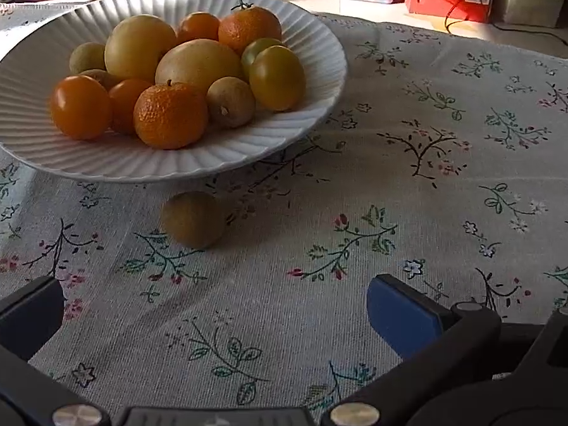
Query: Tapping the kiwi on its left edge sends it which way, away from the centre or toward the centre of the image?
Result: toward the centre
Query: Taking max over x of the image's centre point and the kiwi, which would be picked, the object or the centre?
Result: the centre
